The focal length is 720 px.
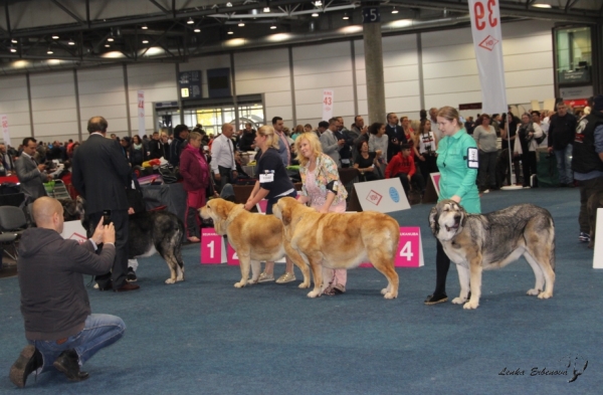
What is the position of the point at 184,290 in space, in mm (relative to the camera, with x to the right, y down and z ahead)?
(-1185, 946, 7336)

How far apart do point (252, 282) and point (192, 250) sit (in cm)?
292

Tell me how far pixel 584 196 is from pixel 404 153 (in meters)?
5.86

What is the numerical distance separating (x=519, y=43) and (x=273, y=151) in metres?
20.7

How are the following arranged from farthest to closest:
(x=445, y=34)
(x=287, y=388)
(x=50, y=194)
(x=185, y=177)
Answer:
(x=445, y=34)
(x=50, y=194)
(x=185, y=177)
(x=287, y=388)

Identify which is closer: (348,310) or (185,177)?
(348,310)

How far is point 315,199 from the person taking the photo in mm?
6902

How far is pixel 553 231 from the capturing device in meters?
5.84

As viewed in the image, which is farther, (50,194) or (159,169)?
(50,194)

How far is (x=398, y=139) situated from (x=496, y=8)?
361 centimetres

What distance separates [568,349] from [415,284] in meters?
2.48

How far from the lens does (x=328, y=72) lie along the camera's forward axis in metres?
28.7

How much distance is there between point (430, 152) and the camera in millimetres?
15438

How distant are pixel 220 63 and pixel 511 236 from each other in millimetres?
26183

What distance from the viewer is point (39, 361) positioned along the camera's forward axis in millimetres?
4395

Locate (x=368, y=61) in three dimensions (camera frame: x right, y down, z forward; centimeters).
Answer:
(173, -351, 1875)

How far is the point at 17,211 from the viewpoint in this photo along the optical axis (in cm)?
913

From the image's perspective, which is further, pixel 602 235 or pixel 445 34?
pixel 445 34

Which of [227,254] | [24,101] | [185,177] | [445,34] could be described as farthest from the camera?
[24,101]

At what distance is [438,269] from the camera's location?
236 inches

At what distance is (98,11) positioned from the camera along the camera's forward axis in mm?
20625

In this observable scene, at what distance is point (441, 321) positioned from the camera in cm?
541

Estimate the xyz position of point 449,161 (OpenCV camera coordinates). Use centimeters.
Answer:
(120, -29, 586)
